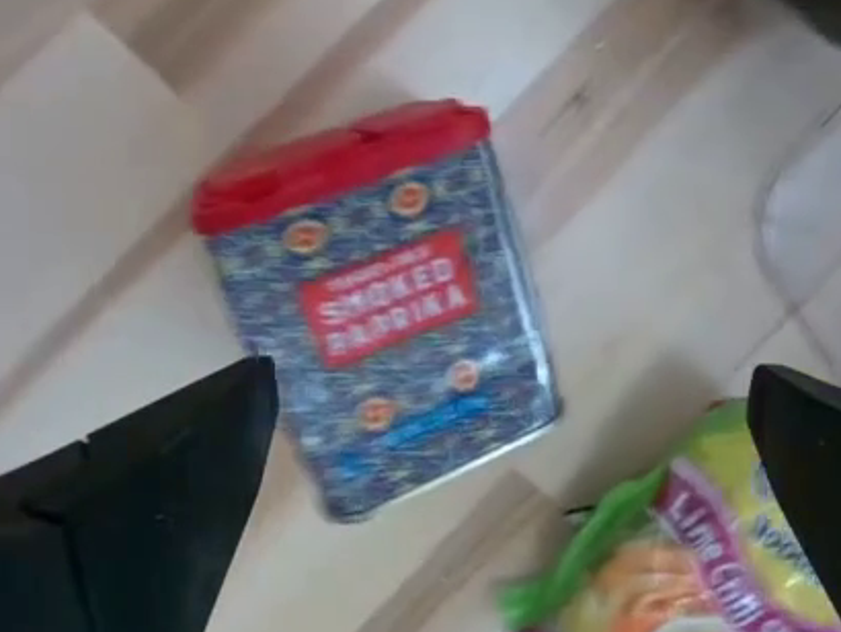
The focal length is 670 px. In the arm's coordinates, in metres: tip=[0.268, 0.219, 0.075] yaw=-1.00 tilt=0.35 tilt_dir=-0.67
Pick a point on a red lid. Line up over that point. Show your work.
Red lid: pixel (343, 163)
Going straight down, the gripper lands at: (439, 310)
Error right in the image ≈ -0.020 m
Error up in the image ≈ 0.033 m
Image right, in the arm's axes = (cos(yaw), sin(yaw)) = (cos(-1.00), sin(-1.00)) = (0.540, -0.841)
Image up, in the arm's axes = (-sin(yaw), cos(yaw)) = (0.841, 0.540)
Move = error right × image right + error up × image up = -0.020 × (0.540, -0.841) + 0.033 × (0.841, 0.540) = (0.017, 0.035) m
New position = tip + move = (0.268, 0.219) + (0.017, 0.035) = (0.285, 0.254) m
Length of the move = √(0.017² + 0.035²) = 0.039 m
Lined up before moving (within 0.02 m)? 0.039 ≥ 0.02, so no
